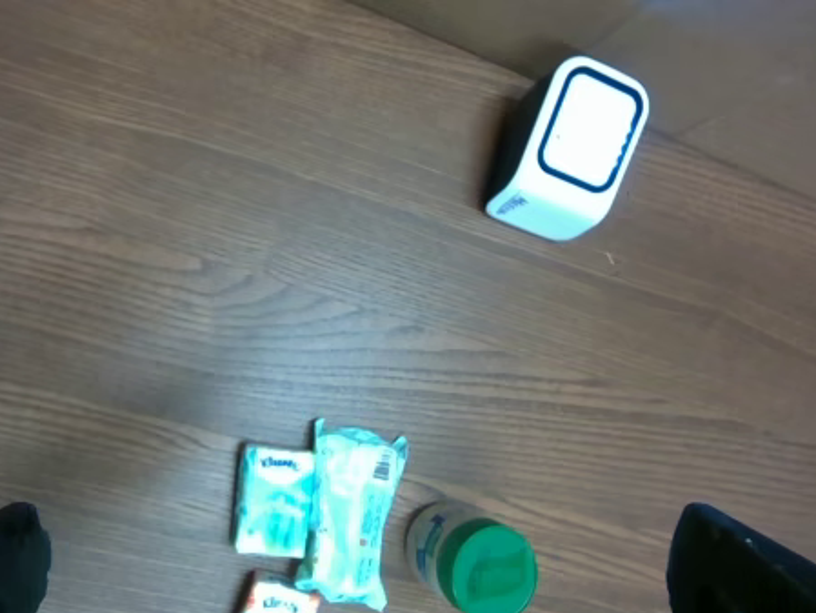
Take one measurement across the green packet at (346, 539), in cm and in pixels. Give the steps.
Actual size ≈ 12.4 cm
Edges: (338, 601), (362, 430)
Size in the image = √((362 - 338)² + (601 - 430)²) = 173 px
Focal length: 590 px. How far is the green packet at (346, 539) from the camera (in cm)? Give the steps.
Distance = focal length × actual size / size in the image = 590 × 12.4 / 173 = 42.3 cm
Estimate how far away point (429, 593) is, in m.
0.471
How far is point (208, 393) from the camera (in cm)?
44.1
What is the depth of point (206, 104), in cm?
46.2
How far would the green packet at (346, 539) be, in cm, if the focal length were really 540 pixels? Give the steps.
Distance = focal length × actual size / size in the image = 540 × 12.4 / 173 = 38.7 cm
